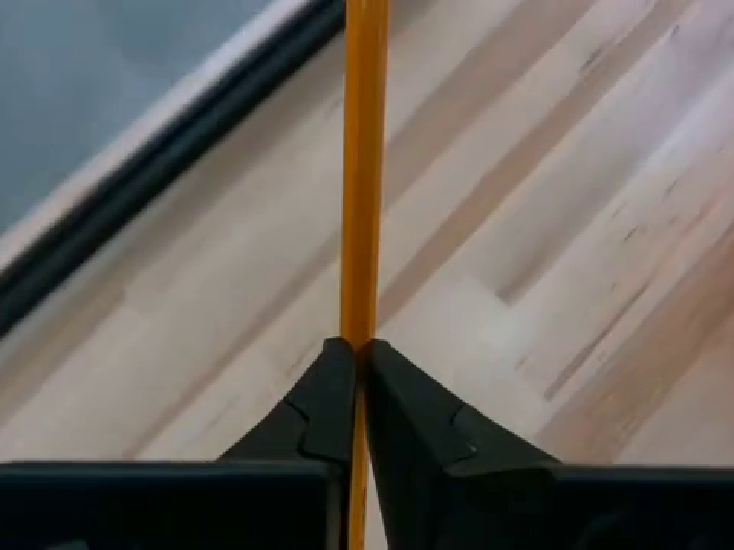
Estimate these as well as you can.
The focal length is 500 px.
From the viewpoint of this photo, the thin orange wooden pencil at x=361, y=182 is 9.7 cm away.
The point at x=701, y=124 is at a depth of 31.4 cm.
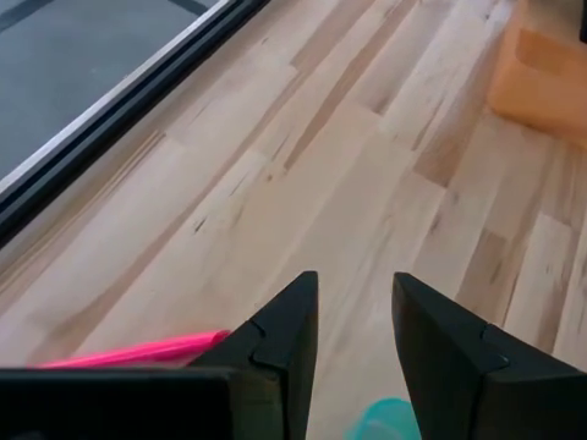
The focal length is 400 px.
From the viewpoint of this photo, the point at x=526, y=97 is 38.4 cm away.
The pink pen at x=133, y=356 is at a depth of 27.6 cm.
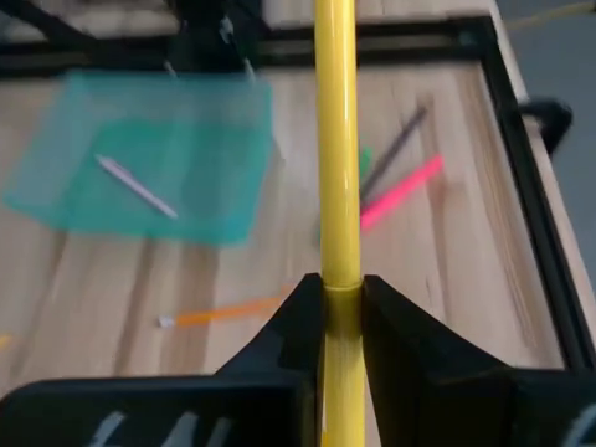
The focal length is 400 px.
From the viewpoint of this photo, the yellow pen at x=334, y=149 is 10.1 cm away.
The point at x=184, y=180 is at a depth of 48.0 cm.
